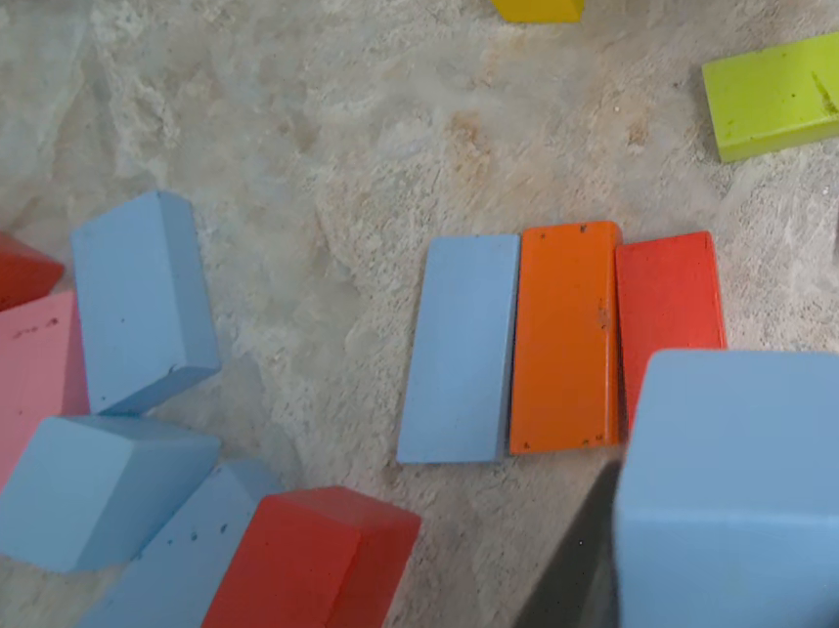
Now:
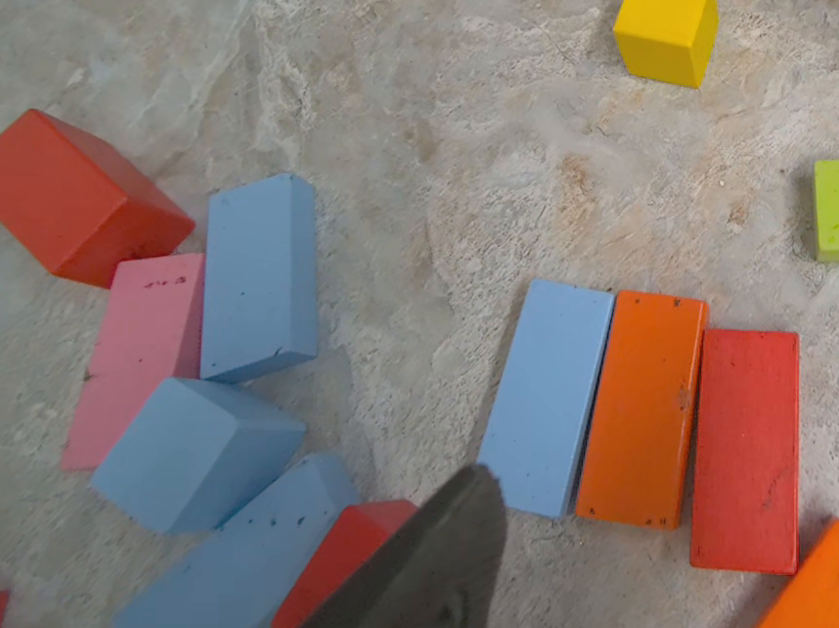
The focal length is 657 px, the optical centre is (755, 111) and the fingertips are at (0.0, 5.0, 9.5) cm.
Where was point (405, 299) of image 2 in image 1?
[306, 291]
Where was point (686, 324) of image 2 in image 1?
[596, 247]
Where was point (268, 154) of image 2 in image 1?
[133, 180]
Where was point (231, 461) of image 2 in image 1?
[134, 485]
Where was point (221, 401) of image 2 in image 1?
[112, 428]
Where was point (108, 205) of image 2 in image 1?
out of view
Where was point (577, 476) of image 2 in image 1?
[507, 417]
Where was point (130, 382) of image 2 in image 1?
[10, 435]
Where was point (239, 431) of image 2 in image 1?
[136, 453]
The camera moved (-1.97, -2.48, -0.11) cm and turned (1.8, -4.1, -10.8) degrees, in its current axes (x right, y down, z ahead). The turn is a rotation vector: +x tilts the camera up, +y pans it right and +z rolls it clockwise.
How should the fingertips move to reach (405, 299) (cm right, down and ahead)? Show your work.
Match in image 1: (306, 291)
Lens distortion: small
With the camera's turn undone = (306, 291) rotated by (-1.8, 4.1, 10.8) degrees = (343, 224)
Disparity in y = 224 − 299 = -75 px
Pixels from centre = 224 − 111 = 113 px
Depth = (focal length × move down − pixels from centre × move ahead) ÷ disparity = (657 × (-2.48) − 113 × (-0.11)) ÷ (-75) = (-1629.36 − (-12.43)) ÷ (-75) = -1616.93 ÷ (-75) = 21.6 cm
Right of the camera ≈ -11.5 cm
Down from the camera ≈ 5.8 cm
From the fingertips = (right, down, depth) − fingertips = (-11.5, 5.8, 21.6) − (0.0, 5.0, 9.5) = (-11.5, 0.8, 12.1) cm
Between the fingers? no
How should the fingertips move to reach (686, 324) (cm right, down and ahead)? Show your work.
Match in image 1: (596, 247)
Lens distortion: small
With the camera's turn undone = (596, 247) rotated by (-1.8, 4.1, 10.8) degrees = (620, 239)
Disparity in y = 239 − 324 = -85 px
Pixels from centre = 239 − 111 = 128 px
Depth = (focal length × move down − pixels from centre × move ahead) ÷ disparity = (657 × (-2.48) − 128 × (-0.11)) ÷ (-85) = (-1629.36 − (-14.08)) ÷ (-85) = -1615.28 ÷ (-85) = 19.0 cm
Right of the camera ≈ -2.0 cm
Down from the camera ≈ 5.8 cm
From the fingertips = (right, down, depth) − fingertips = (-2.0, 5.8, 19.0) − (0.0, 5.0, 9.5) = (-2.0, 0.8, 9.5) cm
Between the fingers? no
